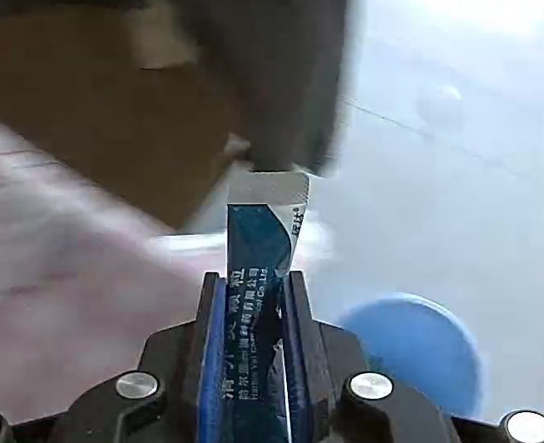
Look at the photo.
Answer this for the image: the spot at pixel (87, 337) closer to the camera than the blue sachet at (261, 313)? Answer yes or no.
No
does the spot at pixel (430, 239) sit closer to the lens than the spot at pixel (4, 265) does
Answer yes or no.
No
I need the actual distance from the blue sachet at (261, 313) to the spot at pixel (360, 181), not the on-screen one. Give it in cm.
About 97.3 cm.
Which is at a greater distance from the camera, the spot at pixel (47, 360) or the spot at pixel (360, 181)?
the spot at pixel (360, 181)
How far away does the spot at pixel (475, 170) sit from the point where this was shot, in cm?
Somewhere near 111.3 cm.
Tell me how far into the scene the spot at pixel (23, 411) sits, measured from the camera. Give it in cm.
The depth is 15.1 cm.
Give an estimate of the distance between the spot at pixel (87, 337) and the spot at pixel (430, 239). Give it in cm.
Around 93.7 cm.
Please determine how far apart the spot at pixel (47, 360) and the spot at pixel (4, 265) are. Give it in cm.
4.1 cm or so.
